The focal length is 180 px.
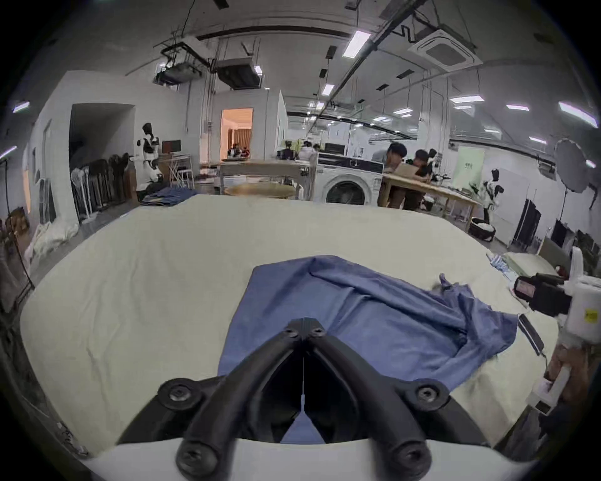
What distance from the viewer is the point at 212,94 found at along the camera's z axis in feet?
13.584

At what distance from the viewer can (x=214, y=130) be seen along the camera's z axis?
488.9cm

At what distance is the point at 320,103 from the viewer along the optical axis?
615.8 cm

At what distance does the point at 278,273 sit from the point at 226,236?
23.9cm

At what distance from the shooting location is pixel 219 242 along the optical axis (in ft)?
1.540

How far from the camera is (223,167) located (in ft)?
4.393

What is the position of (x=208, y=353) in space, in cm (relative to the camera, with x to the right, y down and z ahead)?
(-13.2, 16.0, 19.8)

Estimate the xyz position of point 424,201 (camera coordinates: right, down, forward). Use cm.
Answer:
(296.0, -95.1, 354.0)

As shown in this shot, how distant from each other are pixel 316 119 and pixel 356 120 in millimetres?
1799

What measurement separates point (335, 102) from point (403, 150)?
658.1 cm

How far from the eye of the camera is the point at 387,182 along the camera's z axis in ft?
4.808

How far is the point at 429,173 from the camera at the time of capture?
5.902 ft

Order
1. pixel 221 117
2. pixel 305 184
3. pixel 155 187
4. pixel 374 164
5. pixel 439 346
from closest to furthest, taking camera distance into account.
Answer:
pixel 439 346
pixel 374 164
pixel 305 184
pixel 155 187
pixel 221 117

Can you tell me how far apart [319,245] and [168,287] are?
398 millimetres

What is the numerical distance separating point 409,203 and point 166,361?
8.618 feet

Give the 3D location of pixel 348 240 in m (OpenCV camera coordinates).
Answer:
(0.155, -0.001, 0.561)

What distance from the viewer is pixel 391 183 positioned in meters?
1.467

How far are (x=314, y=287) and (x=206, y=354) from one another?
0.748ft

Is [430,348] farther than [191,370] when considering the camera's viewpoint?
Yes

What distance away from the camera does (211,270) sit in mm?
359

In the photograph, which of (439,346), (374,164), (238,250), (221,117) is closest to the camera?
(439,346)

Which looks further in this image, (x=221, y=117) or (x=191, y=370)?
(x=221, y=117)

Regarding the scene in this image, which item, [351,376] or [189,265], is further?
[189,265]
